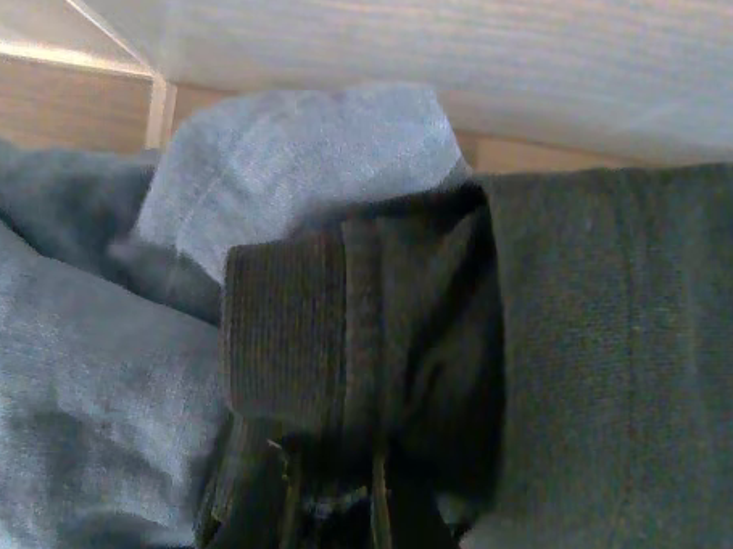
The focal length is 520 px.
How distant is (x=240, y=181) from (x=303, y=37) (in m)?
0.055

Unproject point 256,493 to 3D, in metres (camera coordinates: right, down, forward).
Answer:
(-0.015, 0.030, 0.070)

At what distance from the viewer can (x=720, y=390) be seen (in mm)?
87

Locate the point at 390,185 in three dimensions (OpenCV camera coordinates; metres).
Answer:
(0.004, -0.015, 0.088)

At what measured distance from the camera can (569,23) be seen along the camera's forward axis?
12.4 centimetres

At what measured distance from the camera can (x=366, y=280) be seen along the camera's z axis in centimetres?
8.1

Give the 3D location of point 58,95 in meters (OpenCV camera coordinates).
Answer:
(-0.083, -0.048, 0.133)

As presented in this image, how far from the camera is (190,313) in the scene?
9.9cm

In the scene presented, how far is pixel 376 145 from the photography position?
3.41 inches

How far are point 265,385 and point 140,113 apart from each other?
9.0cm

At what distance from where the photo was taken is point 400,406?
81mm

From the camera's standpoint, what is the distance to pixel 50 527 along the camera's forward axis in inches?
3.32

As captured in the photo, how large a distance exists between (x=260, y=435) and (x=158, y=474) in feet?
0.067

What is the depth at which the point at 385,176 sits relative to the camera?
87mm

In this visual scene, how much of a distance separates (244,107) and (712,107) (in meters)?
0.102

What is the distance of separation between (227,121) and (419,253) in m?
0.042

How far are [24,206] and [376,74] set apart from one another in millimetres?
83

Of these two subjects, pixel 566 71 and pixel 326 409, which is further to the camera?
pixel 566 71

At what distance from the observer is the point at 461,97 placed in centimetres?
12.6

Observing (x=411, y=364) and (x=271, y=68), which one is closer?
(x=411, y=364)
